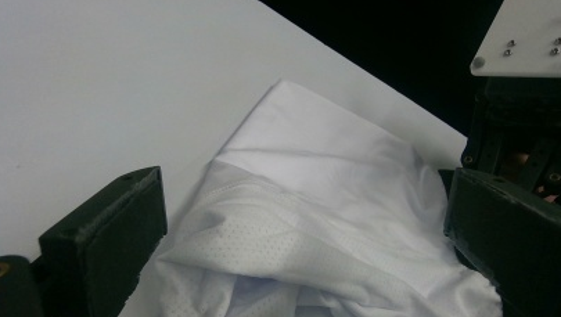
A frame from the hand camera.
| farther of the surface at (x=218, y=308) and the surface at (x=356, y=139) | The surface at (x=356, y=139). |
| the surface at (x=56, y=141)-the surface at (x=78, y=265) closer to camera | The surface at (x=78, y=265). |
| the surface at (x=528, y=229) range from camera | 0.07 meters. |
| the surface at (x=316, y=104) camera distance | 0.29 meters. |
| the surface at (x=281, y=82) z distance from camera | 0.29 meters. |
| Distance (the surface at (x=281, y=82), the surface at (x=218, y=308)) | 0.22 meters. |
